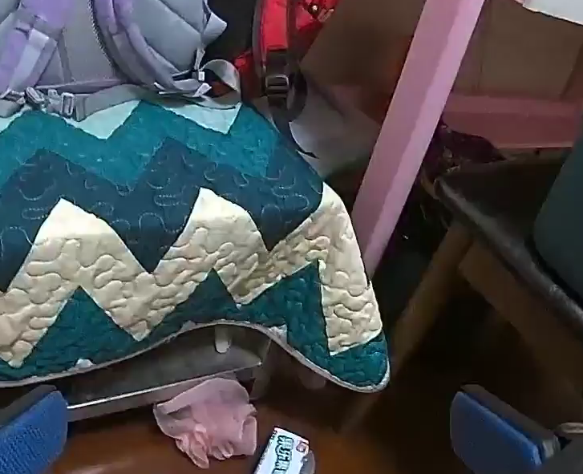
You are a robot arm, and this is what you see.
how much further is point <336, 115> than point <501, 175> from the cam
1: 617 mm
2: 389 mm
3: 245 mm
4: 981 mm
2
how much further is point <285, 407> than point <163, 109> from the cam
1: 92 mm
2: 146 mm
2
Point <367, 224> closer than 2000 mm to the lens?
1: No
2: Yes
2
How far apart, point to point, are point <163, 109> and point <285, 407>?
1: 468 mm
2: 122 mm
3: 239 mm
1
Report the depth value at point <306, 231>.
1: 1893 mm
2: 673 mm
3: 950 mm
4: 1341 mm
2
